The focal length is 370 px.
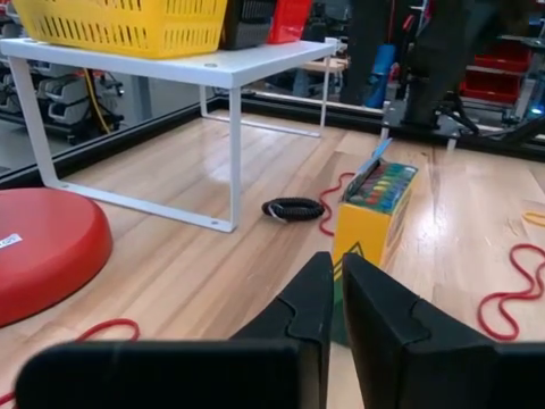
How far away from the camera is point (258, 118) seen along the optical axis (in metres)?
0.654

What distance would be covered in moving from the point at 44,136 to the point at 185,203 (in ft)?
0.496

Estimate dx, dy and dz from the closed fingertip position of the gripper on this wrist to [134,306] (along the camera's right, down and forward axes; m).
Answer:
(-0.110, 0.047, 0.140)

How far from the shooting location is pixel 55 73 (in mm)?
2561

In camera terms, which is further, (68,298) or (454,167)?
(454,167)

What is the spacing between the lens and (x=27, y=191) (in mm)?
327

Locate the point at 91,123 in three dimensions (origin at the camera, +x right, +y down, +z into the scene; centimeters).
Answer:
(-128.9, -58.2, 275.0)

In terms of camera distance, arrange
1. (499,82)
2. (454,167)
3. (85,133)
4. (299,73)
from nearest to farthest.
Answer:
1. (454,167)
2. (299,73)
3. (85,133)
4. (499,82)

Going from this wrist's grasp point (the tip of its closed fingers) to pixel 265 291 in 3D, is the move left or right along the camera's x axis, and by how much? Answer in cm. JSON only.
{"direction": "left", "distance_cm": 2.5}

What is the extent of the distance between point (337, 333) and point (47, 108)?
2989 millimetres

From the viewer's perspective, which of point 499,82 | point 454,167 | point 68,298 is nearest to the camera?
point 68,298

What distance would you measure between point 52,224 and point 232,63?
7.17 inches

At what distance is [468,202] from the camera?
0.400 m

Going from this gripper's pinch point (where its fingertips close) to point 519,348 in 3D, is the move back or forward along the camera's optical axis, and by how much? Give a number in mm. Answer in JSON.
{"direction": "back", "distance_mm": 74}

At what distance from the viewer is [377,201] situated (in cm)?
18.5

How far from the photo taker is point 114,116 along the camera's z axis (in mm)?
2915

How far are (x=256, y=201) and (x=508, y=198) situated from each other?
301 mm

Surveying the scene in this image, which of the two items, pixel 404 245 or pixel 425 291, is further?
pixel 404 245

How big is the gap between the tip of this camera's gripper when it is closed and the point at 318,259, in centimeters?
1.2

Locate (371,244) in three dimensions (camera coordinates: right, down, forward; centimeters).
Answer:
(5.1, 2.0, 18.3)

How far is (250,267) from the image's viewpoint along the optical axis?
0.287 metres

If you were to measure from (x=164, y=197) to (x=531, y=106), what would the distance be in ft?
12.622

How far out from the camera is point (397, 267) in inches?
11.50

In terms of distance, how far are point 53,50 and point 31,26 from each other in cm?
3.1

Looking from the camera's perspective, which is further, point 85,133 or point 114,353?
point 85,133

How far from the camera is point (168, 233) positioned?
32.7 centimetres

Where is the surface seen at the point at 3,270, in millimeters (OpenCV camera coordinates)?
(-162, 40, 236)
